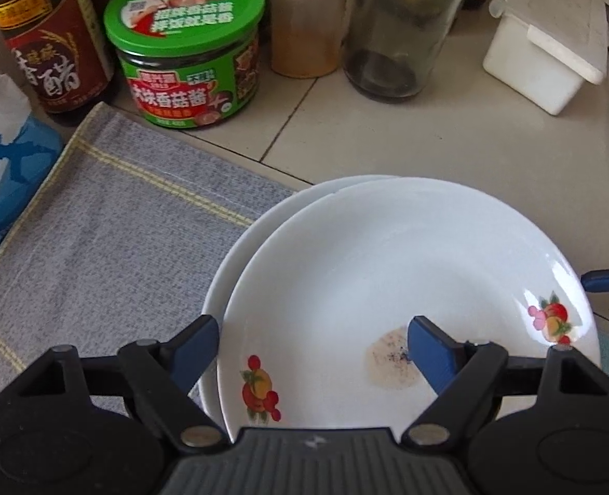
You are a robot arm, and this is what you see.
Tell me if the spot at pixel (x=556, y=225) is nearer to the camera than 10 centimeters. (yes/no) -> No.
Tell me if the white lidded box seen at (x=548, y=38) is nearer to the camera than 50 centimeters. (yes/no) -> Yes.
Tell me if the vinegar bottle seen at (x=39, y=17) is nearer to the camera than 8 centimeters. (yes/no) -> No.
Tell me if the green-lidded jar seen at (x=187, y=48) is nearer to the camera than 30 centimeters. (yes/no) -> Yes.
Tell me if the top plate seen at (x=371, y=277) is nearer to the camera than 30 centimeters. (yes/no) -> Yes.
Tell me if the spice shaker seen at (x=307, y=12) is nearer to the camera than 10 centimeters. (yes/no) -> No.
